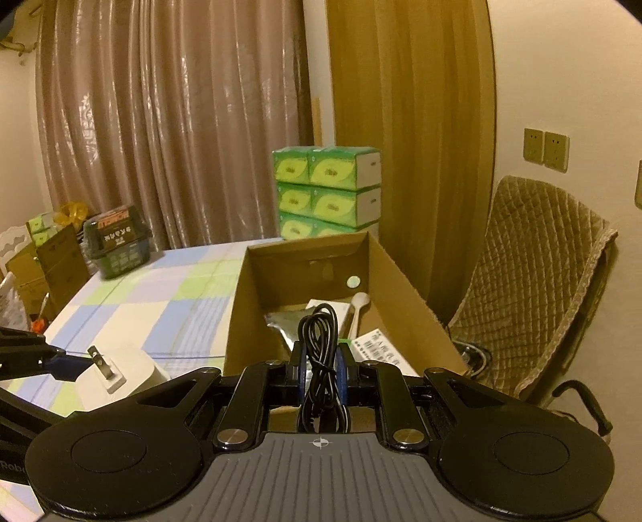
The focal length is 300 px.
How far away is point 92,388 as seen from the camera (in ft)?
0.448

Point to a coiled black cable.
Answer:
(321, 353)

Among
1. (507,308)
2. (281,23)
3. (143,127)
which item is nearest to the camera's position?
(507,308)

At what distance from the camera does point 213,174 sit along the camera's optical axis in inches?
60.70

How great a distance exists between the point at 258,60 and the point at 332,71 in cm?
92.3

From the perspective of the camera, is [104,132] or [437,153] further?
[104,132]

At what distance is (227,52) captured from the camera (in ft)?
3.935

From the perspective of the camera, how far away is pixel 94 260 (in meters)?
0.663

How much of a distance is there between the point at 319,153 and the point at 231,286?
0.350 meters

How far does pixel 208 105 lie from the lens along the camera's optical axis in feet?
4.442

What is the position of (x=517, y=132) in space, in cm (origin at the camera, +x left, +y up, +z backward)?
(-55.4, 40.8, -63.4)

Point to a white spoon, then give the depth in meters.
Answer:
(357, 309), 0.508 meters

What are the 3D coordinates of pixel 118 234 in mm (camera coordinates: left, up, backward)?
(543, 118, -675)

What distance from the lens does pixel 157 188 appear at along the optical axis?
57.68 inches

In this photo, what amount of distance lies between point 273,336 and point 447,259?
697 mm

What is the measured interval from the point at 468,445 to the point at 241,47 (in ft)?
5.687

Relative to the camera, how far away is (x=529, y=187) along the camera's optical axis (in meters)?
0.595

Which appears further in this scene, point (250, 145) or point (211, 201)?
point (211, 201)

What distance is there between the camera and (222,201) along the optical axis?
5.370 ft
